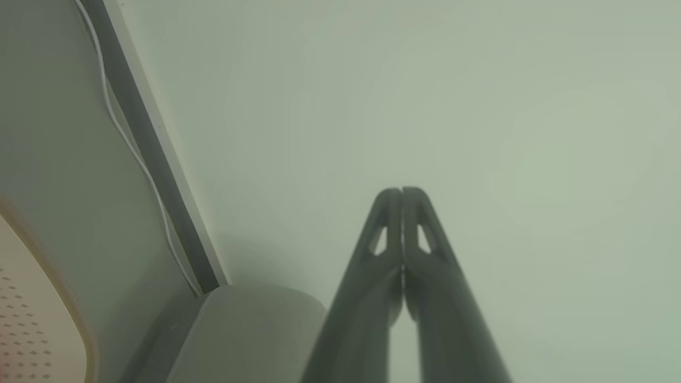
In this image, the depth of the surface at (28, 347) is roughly 0.51m.
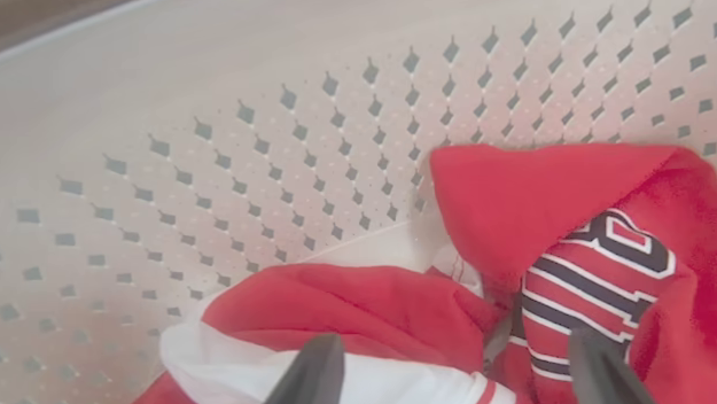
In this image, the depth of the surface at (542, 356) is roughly 0.18m.
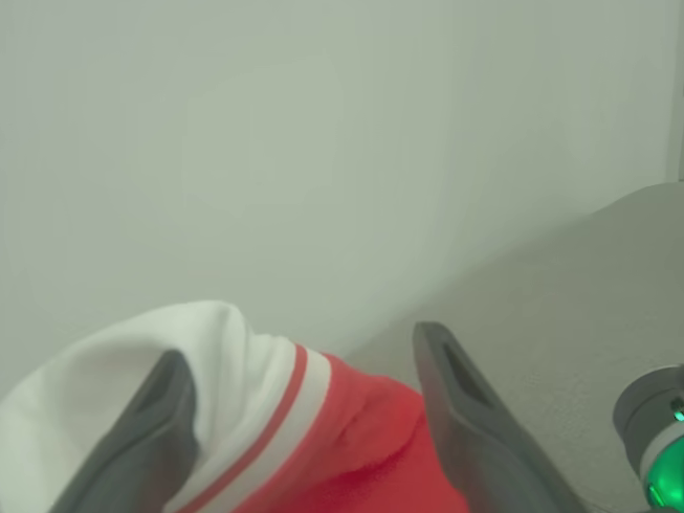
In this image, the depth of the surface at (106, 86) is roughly 0.55m.
